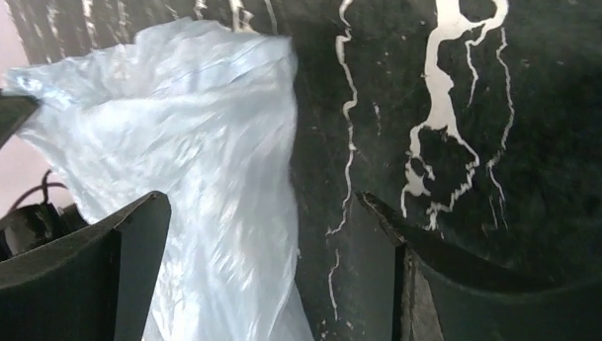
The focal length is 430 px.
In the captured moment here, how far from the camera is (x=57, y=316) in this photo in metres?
0.073

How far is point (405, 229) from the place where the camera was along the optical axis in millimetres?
107

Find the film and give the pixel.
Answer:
(207, 156)

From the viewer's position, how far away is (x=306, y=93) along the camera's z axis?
0.173 metres

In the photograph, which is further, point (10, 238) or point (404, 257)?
point (10, 238)

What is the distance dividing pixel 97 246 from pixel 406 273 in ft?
0.216

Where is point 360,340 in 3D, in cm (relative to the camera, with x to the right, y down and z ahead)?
(3.1, 8.9, 23.1)

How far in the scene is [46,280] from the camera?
7.2 cm

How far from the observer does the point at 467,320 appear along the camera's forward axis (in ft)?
0.205

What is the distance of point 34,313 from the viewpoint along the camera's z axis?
6.5 centimetres

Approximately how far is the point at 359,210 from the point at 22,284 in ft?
0.305

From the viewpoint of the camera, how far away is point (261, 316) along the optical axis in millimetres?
205

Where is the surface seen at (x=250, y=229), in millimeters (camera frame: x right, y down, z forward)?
(-22, 26, 190)

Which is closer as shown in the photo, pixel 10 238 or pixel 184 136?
pixel 184 136

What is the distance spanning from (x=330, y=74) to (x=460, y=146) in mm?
54

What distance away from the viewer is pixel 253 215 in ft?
0.617

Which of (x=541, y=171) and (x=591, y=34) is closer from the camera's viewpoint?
(x=591, y=34)

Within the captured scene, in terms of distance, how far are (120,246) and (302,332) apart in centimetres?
17.4
